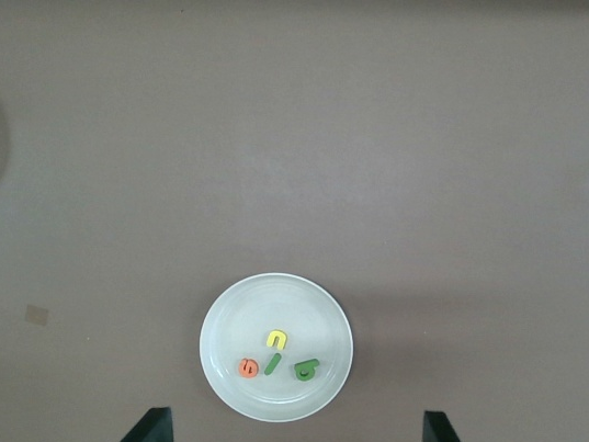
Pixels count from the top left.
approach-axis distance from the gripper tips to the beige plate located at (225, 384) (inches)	15.2
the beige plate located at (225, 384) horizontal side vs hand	left
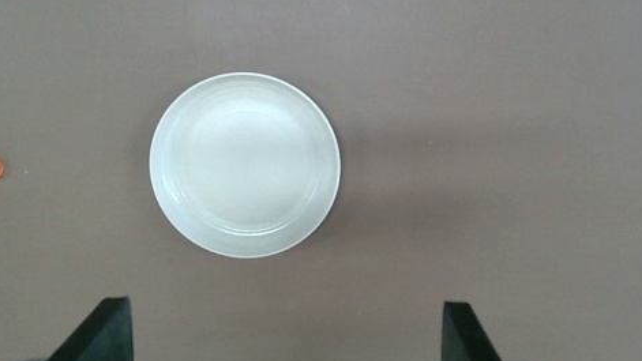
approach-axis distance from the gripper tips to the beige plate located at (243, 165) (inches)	15.9
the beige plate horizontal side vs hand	left
